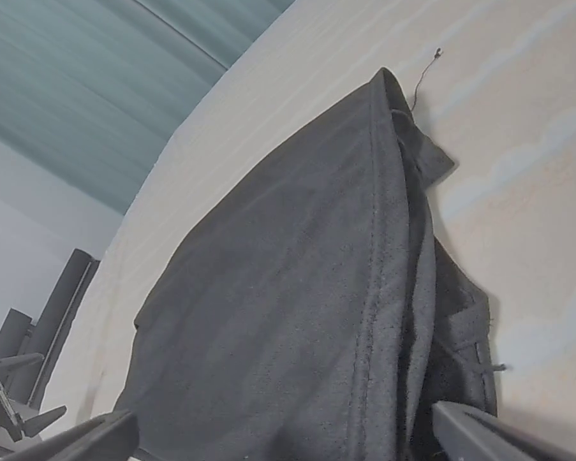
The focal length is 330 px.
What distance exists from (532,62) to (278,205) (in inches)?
6.87

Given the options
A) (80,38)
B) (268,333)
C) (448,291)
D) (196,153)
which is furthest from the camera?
(80,38)

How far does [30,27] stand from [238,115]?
6.280 feet

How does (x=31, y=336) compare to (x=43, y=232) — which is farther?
(x=43, y=232)

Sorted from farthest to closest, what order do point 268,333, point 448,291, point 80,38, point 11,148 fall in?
point 11,148
point 80,38
point 268,333
point 448,291

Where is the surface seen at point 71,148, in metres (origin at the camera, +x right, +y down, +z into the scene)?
(-1.590, -0.623, 2.130)

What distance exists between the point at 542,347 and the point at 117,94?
2239 millimetres

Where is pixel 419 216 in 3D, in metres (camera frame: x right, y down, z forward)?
(0.059, -0.007, 0.144)

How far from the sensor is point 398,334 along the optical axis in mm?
110

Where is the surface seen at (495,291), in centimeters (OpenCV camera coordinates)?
(7.9, 2.2, 11.2)

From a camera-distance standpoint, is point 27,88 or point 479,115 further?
point 27,88

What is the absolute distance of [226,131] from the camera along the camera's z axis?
619 millimetres

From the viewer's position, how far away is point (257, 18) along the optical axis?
1.479 metres

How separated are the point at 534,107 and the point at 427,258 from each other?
0.098 metres

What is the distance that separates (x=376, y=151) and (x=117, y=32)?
196.4cm

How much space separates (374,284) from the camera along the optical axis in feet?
0.426

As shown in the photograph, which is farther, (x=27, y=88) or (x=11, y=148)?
(x=11, y=148)

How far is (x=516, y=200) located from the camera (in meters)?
0.124

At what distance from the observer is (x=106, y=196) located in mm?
2491

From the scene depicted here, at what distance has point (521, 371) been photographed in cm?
9.0

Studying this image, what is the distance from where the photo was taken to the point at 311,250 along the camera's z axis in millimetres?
169

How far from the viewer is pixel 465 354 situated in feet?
0.342

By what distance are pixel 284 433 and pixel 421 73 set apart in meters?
0.247
